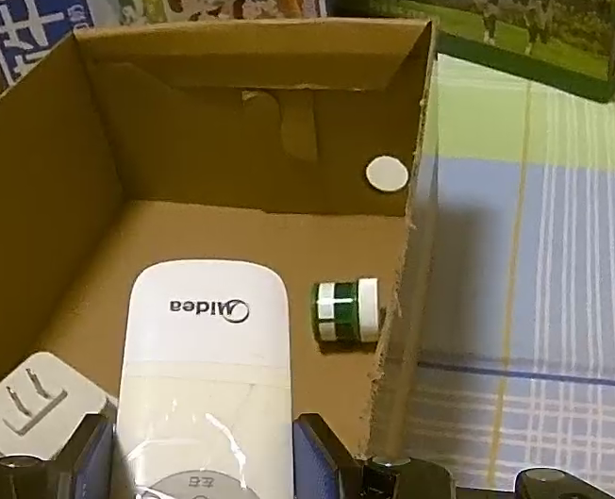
Camera-to-white remote control at (x=204, y=439) range (m)? Just the number.
0.136
Please report the distance between the lens and pixel (x=609, y=332). Report lengths in m. Just the number.
0.344
What is the depth separation between pixel (x=369, y=340) and pixel (x=66, y=290), the farther of the two (m)? Just the number.
0.055
does pixel (x=607, y=138) exceed 0.33 m in distance from the camera
Yes.
nearer the camera? pixel (x=161, y=193) or pixel (x=46, y=206)
pixel (x=46, y=206)
